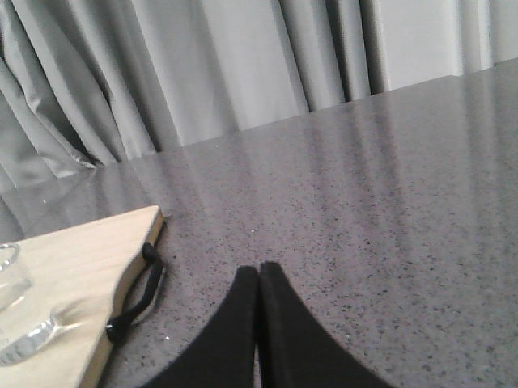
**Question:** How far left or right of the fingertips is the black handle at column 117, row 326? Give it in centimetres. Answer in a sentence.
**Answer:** The side-to-side move that centers the gripper on the black handle at column 117, row 326 is 9.4 cm left.

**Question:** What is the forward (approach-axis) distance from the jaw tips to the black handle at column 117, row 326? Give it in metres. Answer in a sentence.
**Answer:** The forward distance from the fingertips along the tool axis to the black handle at column 117, row 326 is 0.117 m.

